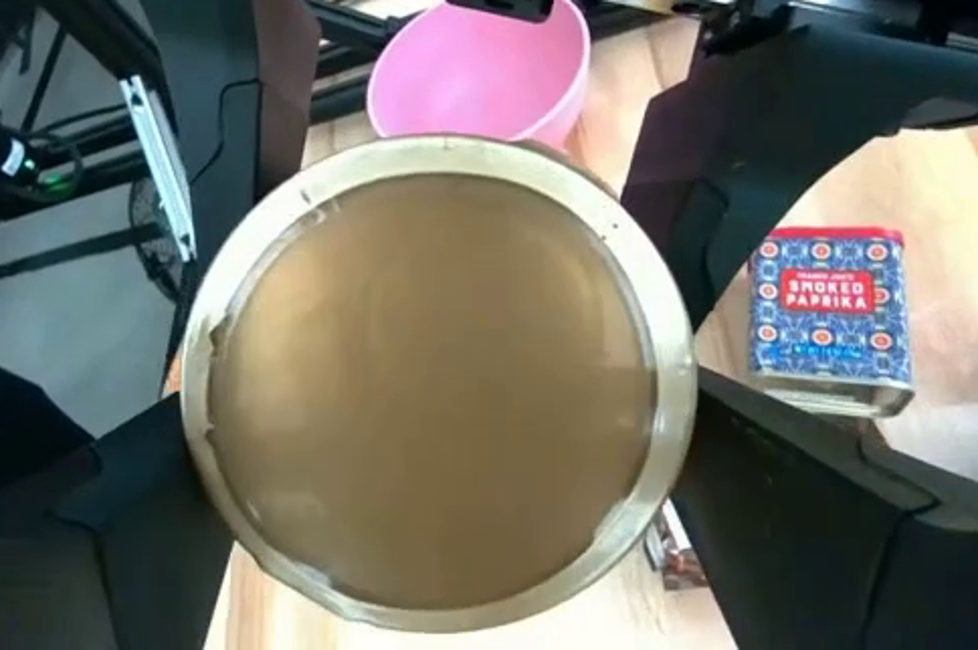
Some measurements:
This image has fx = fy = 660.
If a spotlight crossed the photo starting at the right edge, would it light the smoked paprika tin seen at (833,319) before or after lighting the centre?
before
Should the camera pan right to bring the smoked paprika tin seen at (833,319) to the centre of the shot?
yes
